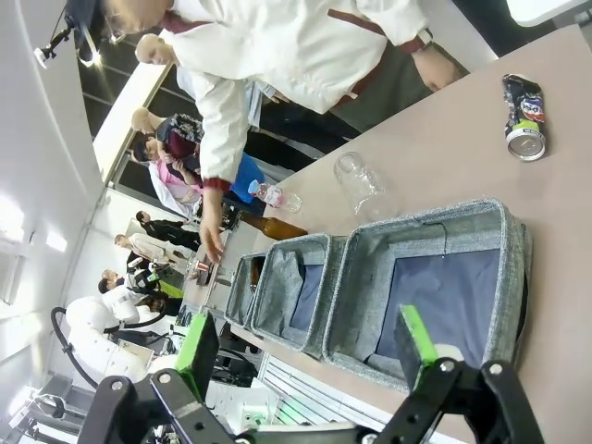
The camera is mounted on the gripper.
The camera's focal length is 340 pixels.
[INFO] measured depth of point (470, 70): 1.745 m.
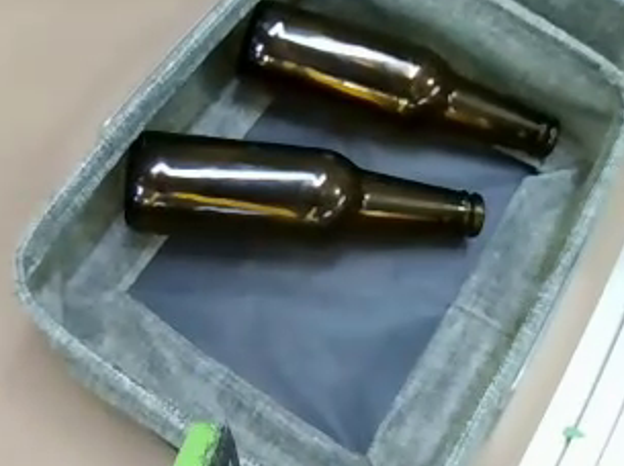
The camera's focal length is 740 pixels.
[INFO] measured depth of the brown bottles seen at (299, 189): 0.375 m.
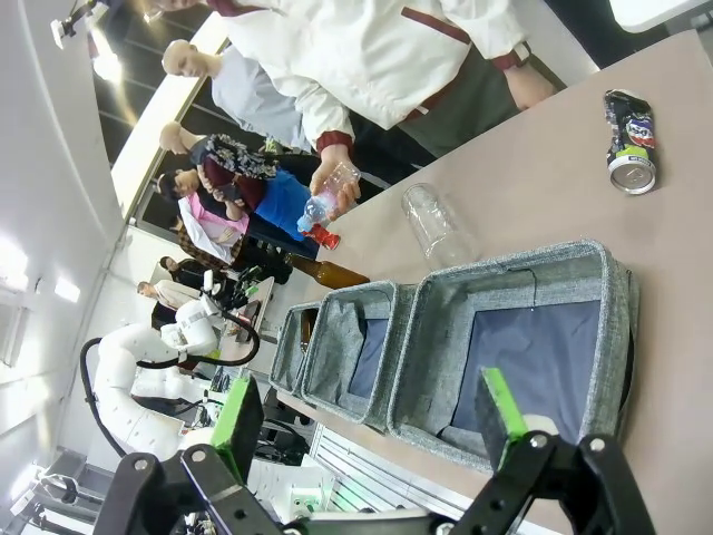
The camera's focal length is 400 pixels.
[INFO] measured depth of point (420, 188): 0.758 m.
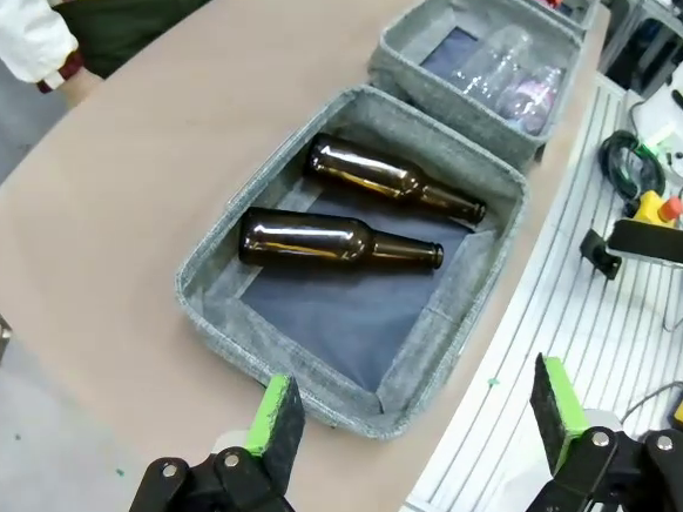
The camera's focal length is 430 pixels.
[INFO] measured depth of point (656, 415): 0.533 m.
